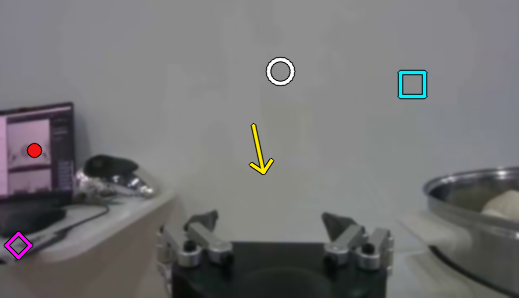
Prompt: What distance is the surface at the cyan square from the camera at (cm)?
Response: 61.6 cm

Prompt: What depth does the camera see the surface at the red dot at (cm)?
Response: 70.8 cm

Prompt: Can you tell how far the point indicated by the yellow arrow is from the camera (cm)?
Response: 67.5 cm

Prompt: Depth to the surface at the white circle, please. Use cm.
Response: 65.6 cm

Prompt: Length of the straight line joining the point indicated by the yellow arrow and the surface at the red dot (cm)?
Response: 60.7 cm

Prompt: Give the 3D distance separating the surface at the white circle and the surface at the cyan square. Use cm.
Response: 30.5 cm

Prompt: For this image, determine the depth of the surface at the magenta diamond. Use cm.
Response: 36.4 cm

